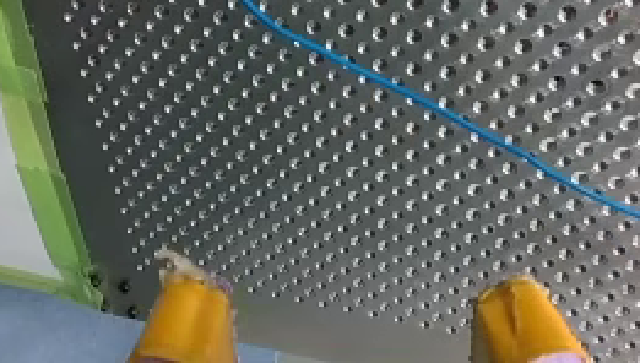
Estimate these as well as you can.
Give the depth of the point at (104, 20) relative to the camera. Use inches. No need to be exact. about 19 in
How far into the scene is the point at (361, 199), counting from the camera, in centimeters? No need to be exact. about 50 cm
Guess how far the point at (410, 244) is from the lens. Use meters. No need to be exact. about 0.50 m
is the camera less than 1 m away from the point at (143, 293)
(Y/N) Y
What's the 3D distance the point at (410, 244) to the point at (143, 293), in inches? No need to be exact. about 10 in
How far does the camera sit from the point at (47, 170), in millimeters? about 586 mm
